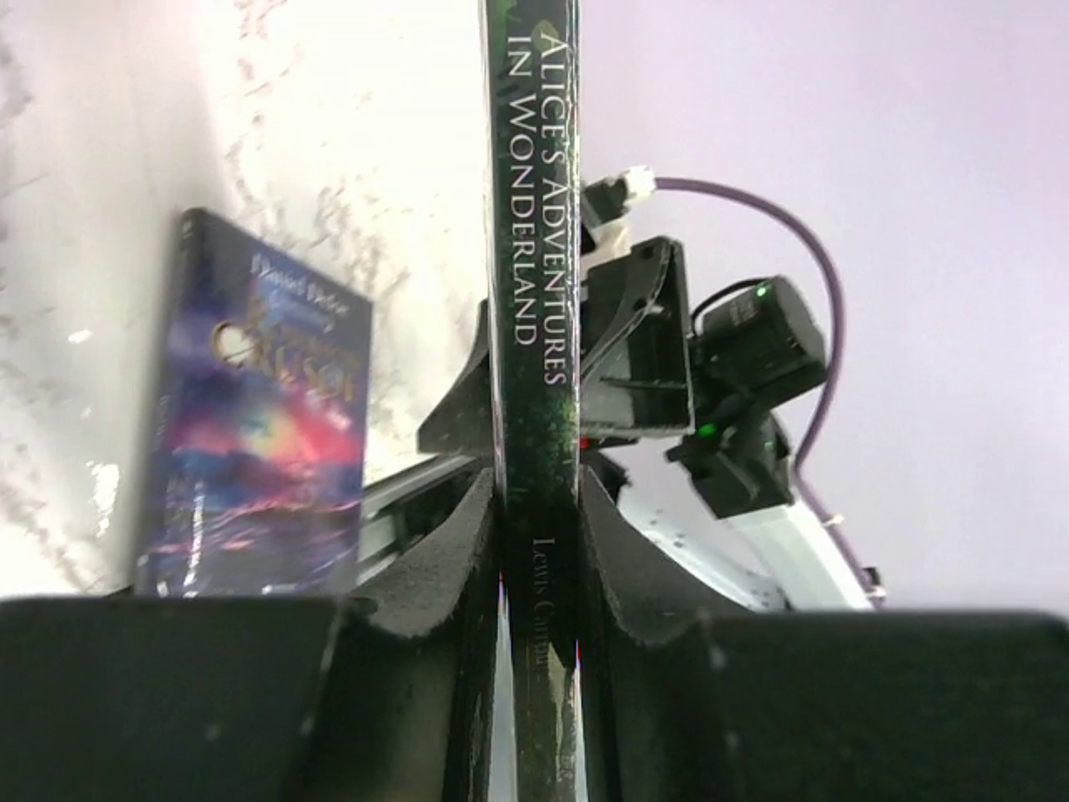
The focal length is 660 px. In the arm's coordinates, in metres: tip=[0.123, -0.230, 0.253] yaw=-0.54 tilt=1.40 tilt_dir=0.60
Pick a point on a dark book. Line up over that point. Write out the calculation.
Dark book: at (254, 483)
Going straight down, the gripper lands: left of the picture
Offset right in the picture ≈ 0.135 m
Offset up in the picture ≈ 0.023 m
Picture right, in the arm's axes = (cos(yaw), sin(yaw)) = (cos(-0.54), sin(-0.54)) = (0.858, -0.514)
Picture up, in the arm's axes = (-sin(yaw), cos(yaw)) = (0.514, 0.858)
Move = offset right * picture right + offset up * picture up = 0.135 * (0.858, -0.514) + 0.023 * (0.514, 0.858) = (0.128, -0.050) m
New position = tip + move = (0.123, -0.230) + (0.128, -0.050) = (0.251, -0.280) m
Distance to move = sqrt(0.128^2 + (-0.050)^2) = 0.137 m
Lined up already (within 0.02 m)? 0.137 >= 0.02, so no
